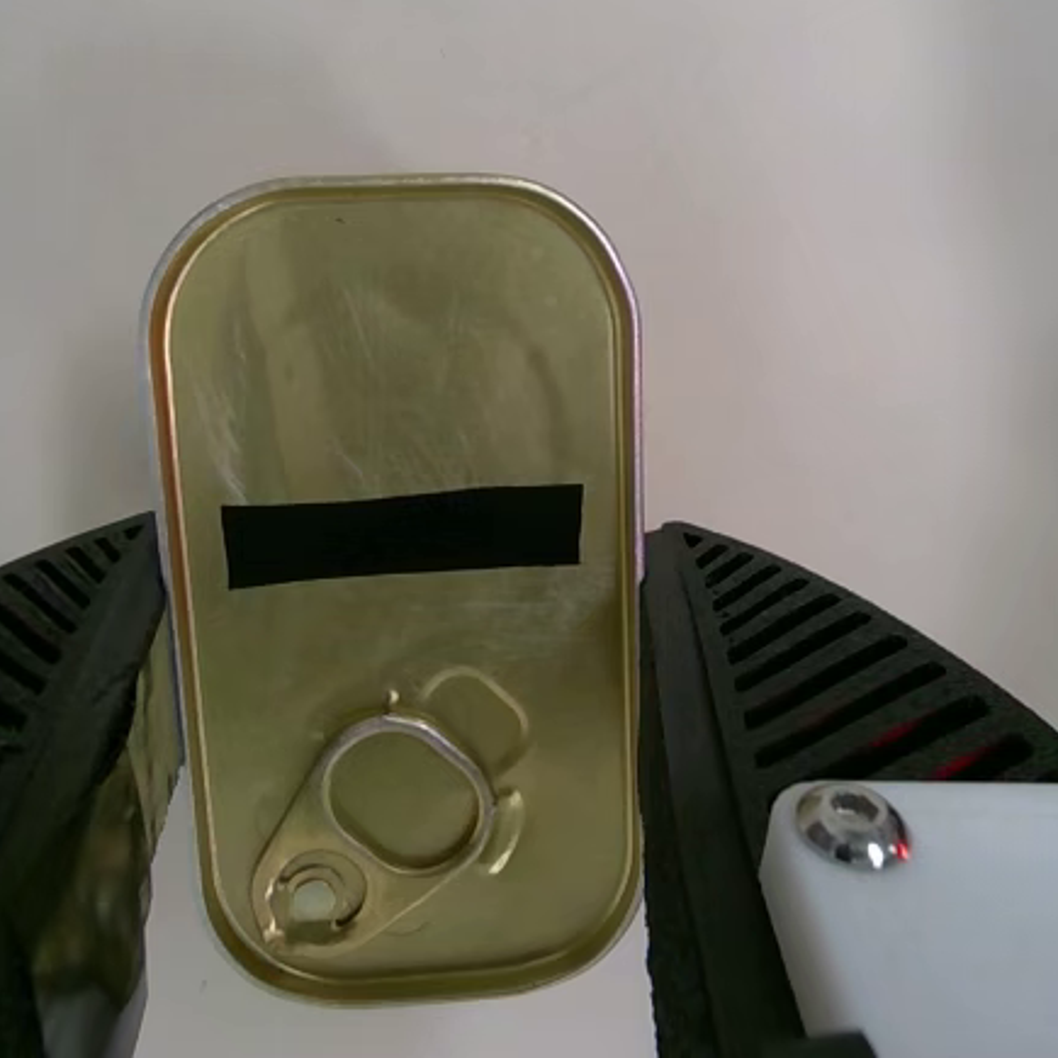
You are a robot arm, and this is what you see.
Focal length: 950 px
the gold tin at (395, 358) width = 5.6 cm
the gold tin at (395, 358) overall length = 10.2 cm
